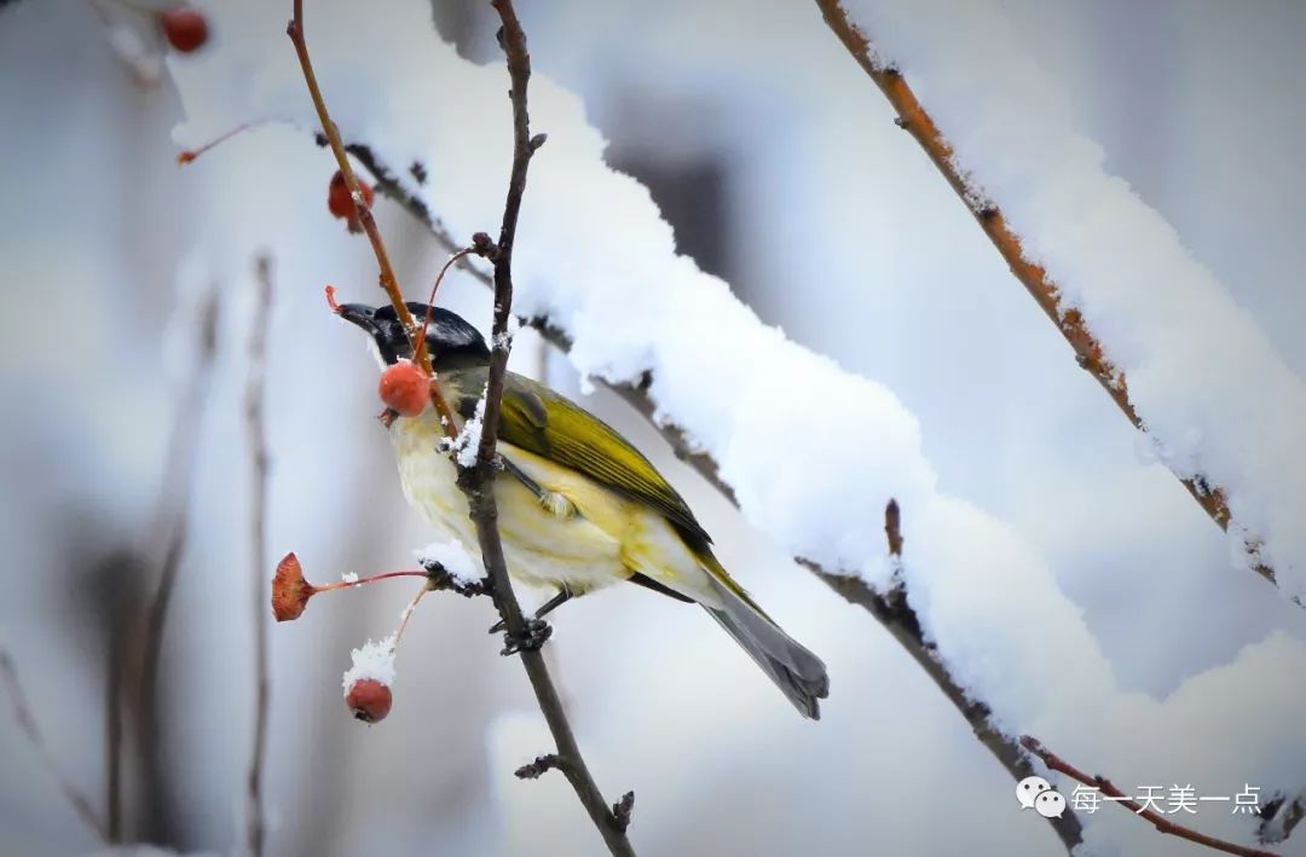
The depth at the bird is 37 cm.
